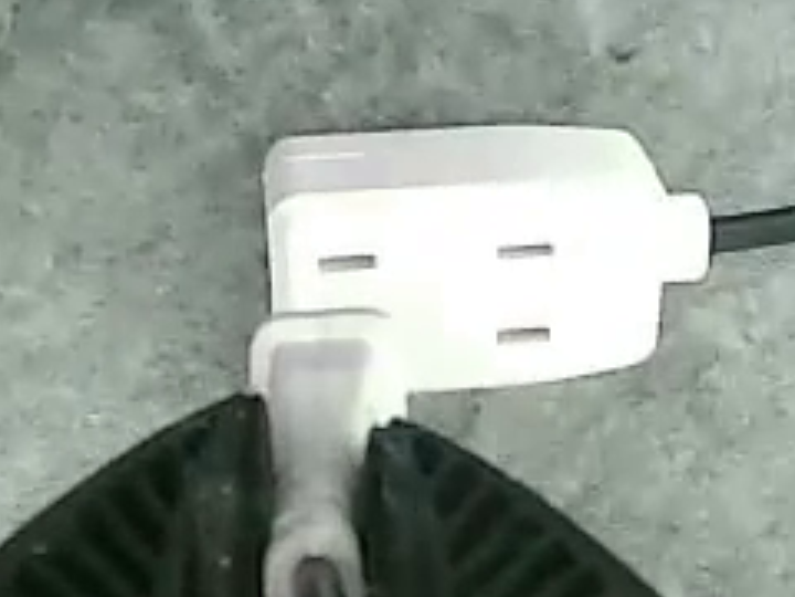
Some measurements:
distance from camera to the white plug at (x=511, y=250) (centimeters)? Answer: Estimated at 18.2 cm.
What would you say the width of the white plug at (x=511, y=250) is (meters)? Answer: I'd put it at 0.033 m.
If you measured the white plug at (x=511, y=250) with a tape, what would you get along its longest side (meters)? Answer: Around 0.058 m long.
